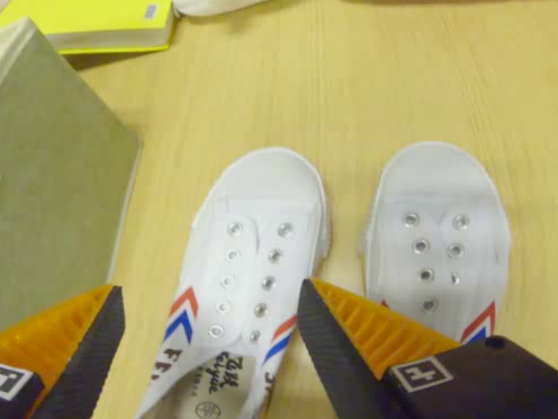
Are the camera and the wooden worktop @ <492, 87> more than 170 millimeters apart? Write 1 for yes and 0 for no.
1
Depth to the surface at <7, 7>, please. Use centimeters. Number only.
32.7
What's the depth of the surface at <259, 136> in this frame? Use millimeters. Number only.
289
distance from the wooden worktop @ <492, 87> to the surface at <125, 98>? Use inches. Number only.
14.2
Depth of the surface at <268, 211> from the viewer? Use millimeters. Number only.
209
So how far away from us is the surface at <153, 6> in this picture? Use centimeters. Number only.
34.3
